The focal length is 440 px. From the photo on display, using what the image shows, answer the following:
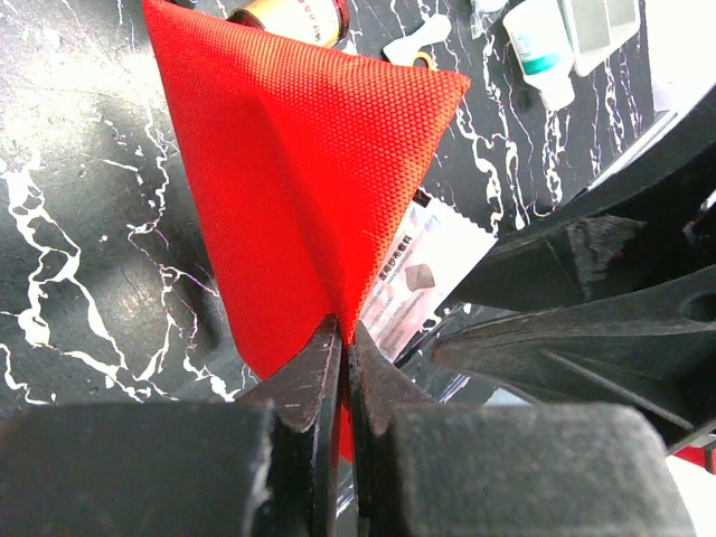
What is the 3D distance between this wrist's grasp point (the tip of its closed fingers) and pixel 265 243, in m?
0.04

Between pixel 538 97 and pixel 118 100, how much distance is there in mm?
401

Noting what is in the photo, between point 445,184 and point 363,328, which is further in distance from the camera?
point 445,184

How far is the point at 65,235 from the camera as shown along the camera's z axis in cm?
22.9

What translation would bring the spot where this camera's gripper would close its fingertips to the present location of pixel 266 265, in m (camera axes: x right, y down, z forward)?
(-0.028, -0.021, 0.007)

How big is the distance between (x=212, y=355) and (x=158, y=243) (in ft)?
0.26

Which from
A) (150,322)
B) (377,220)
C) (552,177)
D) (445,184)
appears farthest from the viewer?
(552,177)

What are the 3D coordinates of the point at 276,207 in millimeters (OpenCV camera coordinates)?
(-23, -20, 137)

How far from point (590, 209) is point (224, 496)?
16.2 centimetres

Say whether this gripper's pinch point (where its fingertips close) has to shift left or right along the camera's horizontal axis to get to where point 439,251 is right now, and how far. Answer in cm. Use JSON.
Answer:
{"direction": "right", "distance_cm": 3.1}

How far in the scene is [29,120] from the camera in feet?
0.70

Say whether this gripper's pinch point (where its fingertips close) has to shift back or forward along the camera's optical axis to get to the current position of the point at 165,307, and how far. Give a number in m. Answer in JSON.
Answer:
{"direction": "forward", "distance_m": 0.114}

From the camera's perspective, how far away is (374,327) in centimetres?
16.9

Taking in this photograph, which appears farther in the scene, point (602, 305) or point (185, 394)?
point (185, 394)

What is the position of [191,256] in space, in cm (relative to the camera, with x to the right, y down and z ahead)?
(-9.7, -0.9, 26.9)

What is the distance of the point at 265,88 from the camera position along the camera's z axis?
0.386 ft

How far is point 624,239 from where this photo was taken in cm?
15.8

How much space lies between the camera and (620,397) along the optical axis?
0.474ft

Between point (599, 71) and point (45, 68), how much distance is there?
0.56m

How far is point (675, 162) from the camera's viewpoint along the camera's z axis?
0.14 meters

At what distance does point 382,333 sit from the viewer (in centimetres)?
16.5

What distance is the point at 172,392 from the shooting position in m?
0.27

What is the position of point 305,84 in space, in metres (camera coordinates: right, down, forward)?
(-0.011, -0.048, 0.112)

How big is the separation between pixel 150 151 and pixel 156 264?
0.212 ft

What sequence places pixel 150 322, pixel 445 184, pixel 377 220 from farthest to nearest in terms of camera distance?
pixel 445 184
pixel 150 322
pixel 377 220

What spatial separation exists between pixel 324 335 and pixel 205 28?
98mm

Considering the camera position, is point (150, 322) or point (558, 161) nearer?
point (150, 322)
